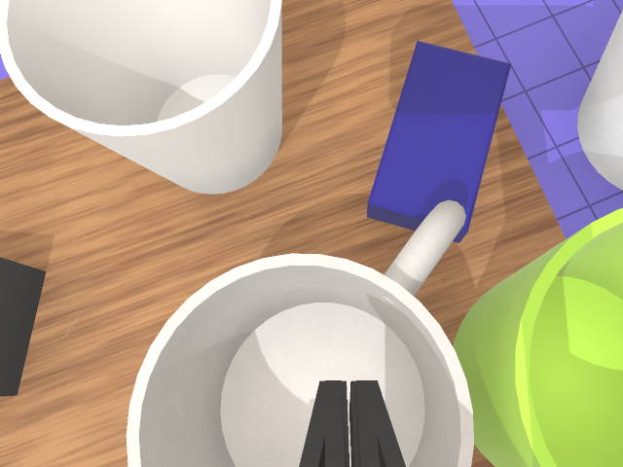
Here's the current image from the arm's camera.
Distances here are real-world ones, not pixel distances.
how far between the point at (485, 276) and the point at (232, 44)
That's roughly 5.3 inches.
please estimate depth for the mug located at (291, 339)
8.3 inches.
Estimate the distance between the camera and the block located at (438, 136).
I'd estimate 8.2 inches.
Please verify whether the lens is less than 4 inches from the cup located at (157, 80). Answer yes or no.
no
